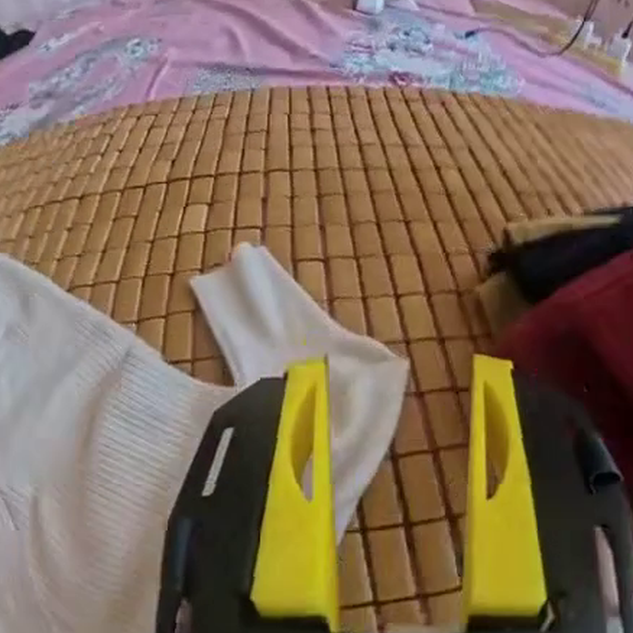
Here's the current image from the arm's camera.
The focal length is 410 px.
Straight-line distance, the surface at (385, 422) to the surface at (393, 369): 35 millimetres.
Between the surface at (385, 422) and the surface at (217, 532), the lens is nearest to the surface at (217, 532).
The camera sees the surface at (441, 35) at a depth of 628 millimetres.
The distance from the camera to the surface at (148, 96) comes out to 488 millimetres.
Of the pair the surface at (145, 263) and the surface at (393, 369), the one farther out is the surface at (145, 263).
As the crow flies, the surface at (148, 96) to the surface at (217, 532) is 573 millimetres.
